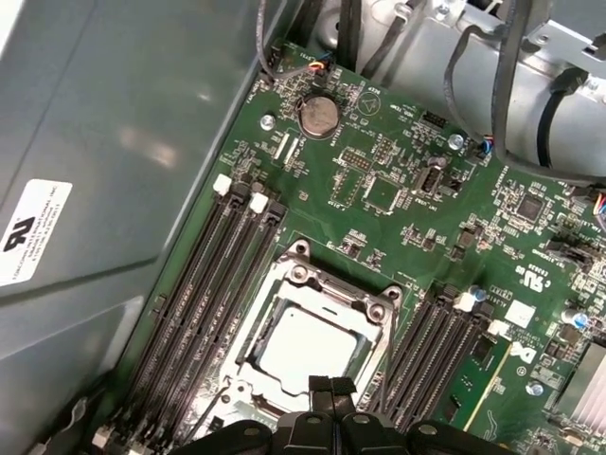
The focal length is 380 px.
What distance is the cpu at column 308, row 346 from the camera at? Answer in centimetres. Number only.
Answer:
19.8
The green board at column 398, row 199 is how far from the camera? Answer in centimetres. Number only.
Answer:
20.2
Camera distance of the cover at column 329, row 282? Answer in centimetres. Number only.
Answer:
19.8
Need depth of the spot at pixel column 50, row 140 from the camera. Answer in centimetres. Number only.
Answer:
8.8
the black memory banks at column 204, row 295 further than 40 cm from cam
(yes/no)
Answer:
no
